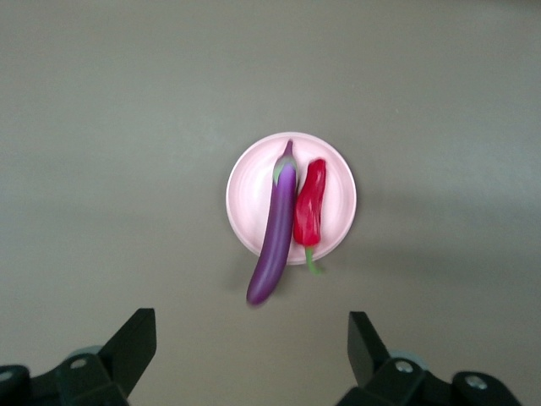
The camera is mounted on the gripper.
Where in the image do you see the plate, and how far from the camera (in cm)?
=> (x=250, y=190), 52.0 cm
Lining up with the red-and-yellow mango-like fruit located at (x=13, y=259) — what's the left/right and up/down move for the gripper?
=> I can't tell, because I don't see any red-and-yellow mango-like fruit.
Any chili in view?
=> yes
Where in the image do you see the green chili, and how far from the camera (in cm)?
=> I don't see a green chili.
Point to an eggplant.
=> (x=277, y=228)
